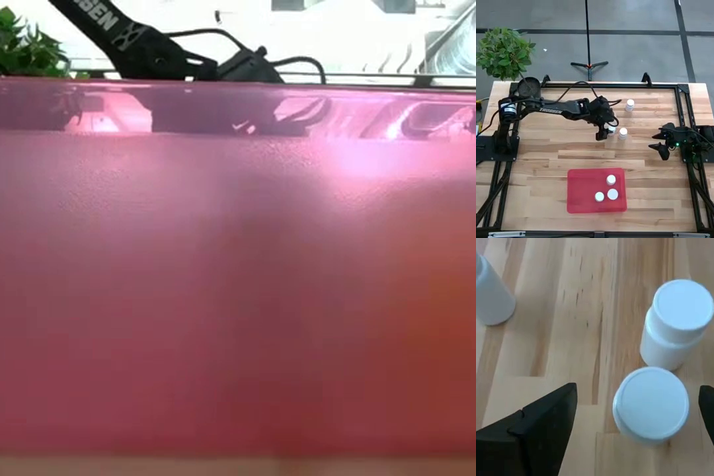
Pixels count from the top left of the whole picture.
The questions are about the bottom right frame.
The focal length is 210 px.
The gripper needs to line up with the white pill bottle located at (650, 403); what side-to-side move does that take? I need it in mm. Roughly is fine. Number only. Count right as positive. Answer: 4
